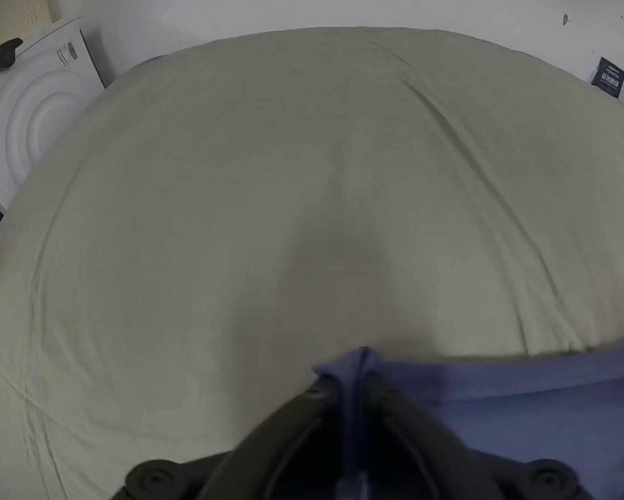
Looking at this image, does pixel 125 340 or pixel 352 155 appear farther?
pixel 352 155

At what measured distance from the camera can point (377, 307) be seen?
12.5 centimetres

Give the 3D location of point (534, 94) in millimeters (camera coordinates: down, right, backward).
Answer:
(-253, 330, -257)

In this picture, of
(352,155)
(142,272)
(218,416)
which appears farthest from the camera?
(352,155)

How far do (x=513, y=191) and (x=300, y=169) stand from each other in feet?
0.526

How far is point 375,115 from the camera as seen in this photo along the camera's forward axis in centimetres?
21.6

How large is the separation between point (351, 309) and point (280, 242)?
0.057m

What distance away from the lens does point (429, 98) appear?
0.232m

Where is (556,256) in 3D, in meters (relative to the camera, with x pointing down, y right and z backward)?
(0.002, 0.160, -0.121)

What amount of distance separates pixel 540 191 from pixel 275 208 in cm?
20.3

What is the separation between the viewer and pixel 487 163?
170mm

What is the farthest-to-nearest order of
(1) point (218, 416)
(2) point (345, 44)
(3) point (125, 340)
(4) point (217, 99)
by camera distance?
(2) point (345, 44)
(4) point (217, 99)
(3) point (125, 340)
(1) point (218, 416)

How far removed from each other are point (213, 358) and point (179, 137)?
229mm

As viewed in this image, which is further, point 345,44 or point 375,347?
point 345,44

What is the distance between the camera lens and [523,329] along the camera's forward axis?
0.341 feet

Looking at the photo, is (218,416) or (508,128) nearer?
(218,416)

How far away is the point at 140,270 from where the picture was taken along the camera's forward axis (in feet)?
0.521

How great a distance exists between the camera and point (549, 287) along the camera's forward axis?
11.2 centimetres

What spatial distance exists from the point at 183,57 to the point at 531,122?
74.6 centimetres

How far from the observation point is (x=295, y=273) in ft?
0.463

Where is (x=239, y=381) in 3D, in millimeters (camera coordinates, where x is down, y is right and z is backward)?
(63, -37, -115)

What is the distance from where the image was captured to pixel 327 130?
0.209 meters

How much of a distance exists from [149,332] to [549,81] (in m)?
0.717
